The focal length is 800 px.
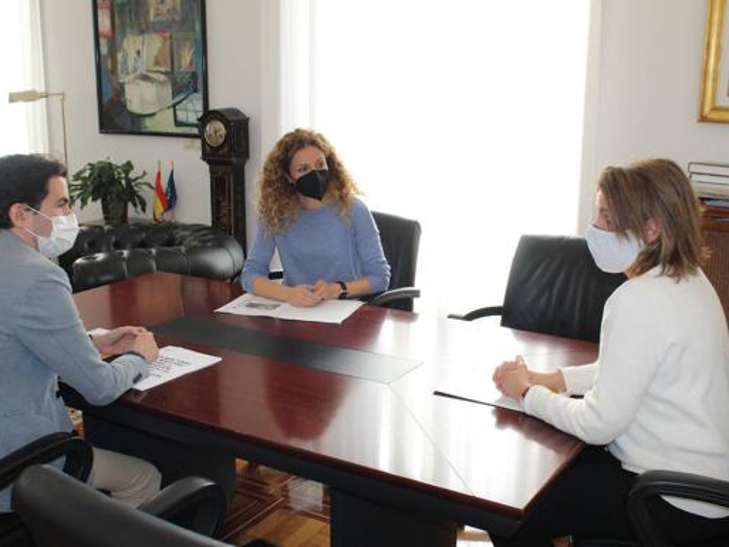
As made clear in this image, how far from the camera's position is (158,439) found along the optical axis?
2546mm

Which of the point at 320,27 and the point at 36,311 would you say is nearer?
the point at 36,311

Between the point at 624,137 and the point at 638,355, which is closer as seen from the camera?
the point at 638,355

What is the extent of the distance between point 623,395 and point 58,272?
47.5 inches

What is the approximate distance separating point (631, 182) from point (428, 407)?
0.65 m

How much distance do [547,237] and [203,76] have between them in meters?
2.71

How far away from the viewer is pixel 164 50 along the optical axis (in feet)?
15.7

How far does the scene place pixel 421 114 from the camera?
401 centimetres

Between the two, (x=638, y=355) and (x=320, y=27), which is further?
(x=320, y=27)

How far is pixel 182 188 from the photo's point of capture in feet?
16.4

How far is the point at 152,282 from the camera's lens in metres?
2.97

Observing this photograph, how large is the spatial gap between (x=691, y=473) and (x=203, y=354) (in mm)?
1229

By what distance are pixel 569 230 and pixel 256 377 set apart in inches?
84.1

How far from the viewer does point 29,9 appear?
530 cm

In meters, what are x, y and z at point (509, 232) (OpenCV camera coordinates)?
(0.70, -0.20, 3.86)

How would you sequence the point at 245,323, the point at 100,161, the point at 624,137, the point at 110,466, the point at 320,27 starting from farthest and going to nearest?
the point at 100,161
the point at 320,27
the point at 624,137
the point at 245,323
the point at 110,466

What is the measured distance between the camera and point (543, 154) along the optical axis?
3.72m

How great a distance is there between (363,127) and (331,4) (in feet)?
2.12

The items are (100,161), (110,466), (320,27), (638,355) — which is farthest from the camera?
(100,161)

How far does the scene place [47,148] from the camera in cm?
553

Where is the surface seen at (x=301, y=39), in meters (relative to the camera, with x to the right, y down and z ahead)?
(-0.33, -1.24, 4.22)

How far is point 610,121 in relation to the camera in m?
3.56

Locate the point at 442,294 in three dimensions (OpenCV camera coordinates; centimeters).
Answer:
(39, 11, 406)
